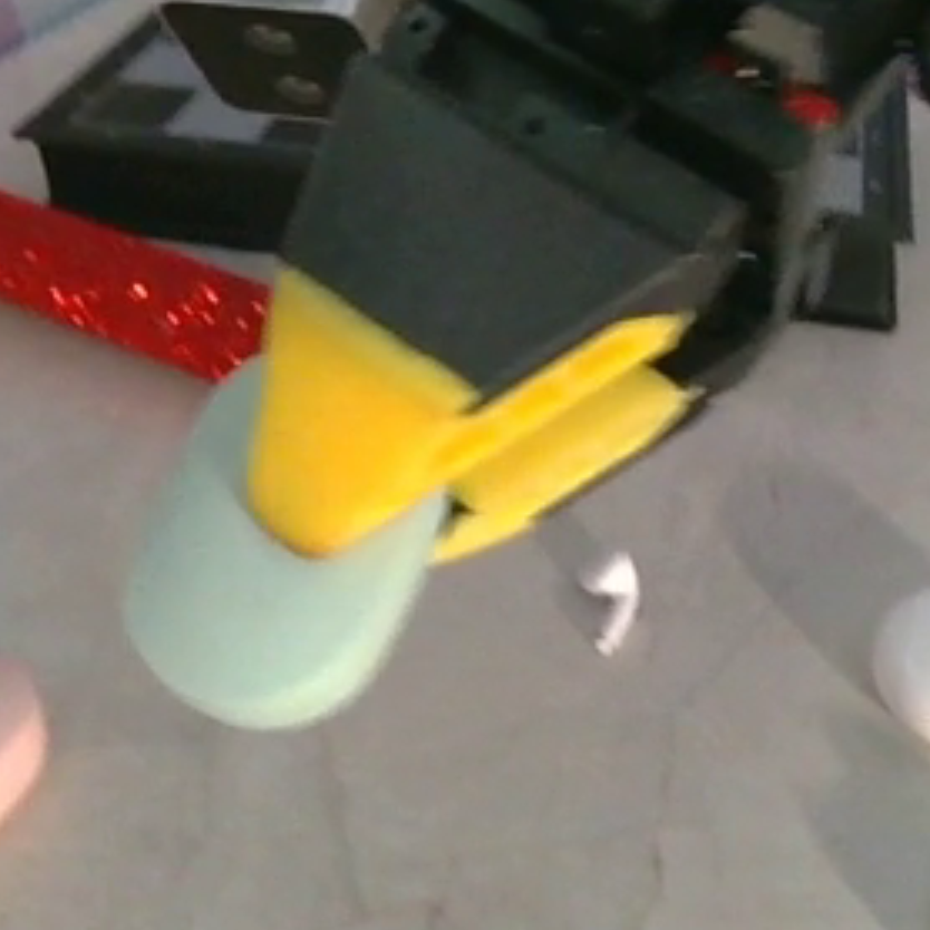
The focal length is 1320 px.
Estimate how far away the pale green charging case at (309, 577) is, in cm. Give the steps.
True size ≈ 4.4 cm
Opposite edges: (155, 500), (403, 624)
Size in pixels = √((403 − 155)² + (624 − 500)²) = 277 px
Distance = focal length × true size ÷ size in pixels = 1320 × 4.4 ÷ 277 = 21.0 cm
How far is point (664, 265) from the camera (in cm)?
17.8
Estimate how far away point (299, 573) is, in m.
0.196
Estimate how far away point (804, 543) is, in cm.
40.5
